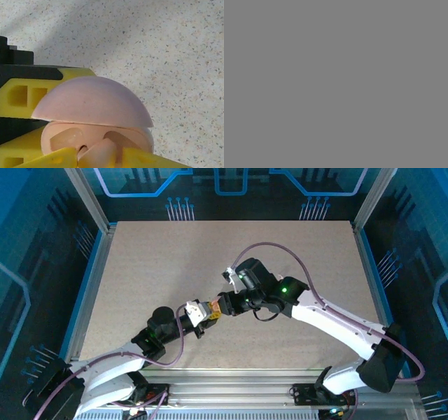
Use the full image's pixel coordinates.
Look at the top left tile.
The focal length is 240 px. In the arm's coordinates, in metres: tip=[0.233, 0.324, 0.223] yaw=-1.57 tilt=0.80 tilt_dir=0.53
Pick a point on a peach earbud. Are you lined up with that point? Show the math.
Peach earbud: pixel (100, 158)
Spot straight below the gripper: (99, 159)
Gap right in the picture ≈ 0.003 m
Gap up in the picture ≈ 0.001 m
Picture right, in the arm's axes = (cos(yaw), sin(yaw)) = (cos(-1.57), sin(-1.57)) = (0.001, -1.000)
Picture up, in the arm's axes = (-sin(yaw), cos(yaw)) = (1.000, 0.001)
Move = gap right · picture right + gap up · picture up = 0.003 · (0.001, -1.000) + 0.001 · (1.000, 0.001) = (0.001, -0.003) m
New position = tip + move = (0.233, 0.324) + (0.001, -0.003) = (0.234, 0.321) m
Distance to move = √(0.001² + (-0.003)²) = 0.003 m
Lined up (within 0.02 m)? 0.003 < 0.02, so yes
